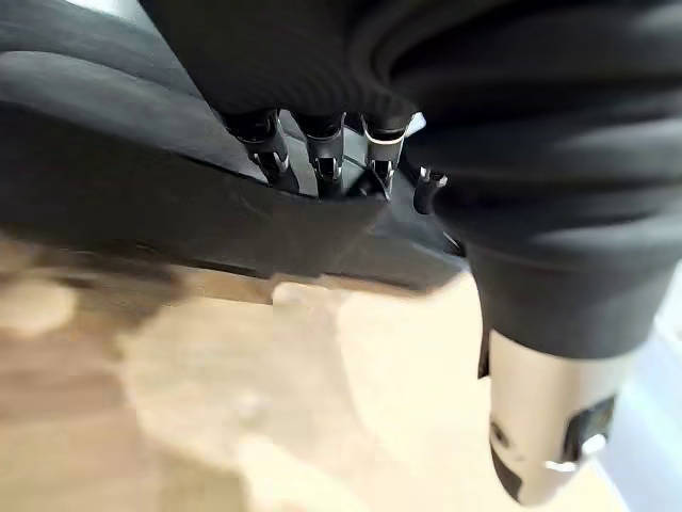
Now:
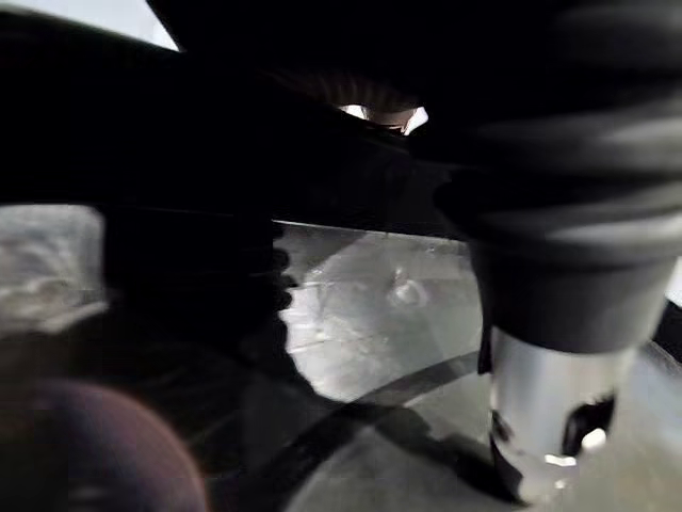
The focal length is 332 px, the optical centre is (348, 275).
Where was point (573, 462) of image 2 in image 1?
on the gripper
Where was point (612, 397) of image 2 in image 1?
on the gripper
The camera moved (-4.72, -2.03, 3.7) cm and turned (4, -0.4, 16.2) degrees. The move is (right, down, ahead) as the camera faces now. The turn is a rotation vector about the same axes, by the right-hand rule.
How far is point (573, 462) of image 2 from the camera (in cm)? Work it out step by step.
Match in image 1: it moves with the camera, so can't triangulate
Depth by eye ~ 8.0 cm
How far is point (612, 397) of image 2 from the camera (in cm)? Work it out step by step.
Match in image 1: it moves with the camera, so can't triangulate
Depth by eye ~ 7.2 cm
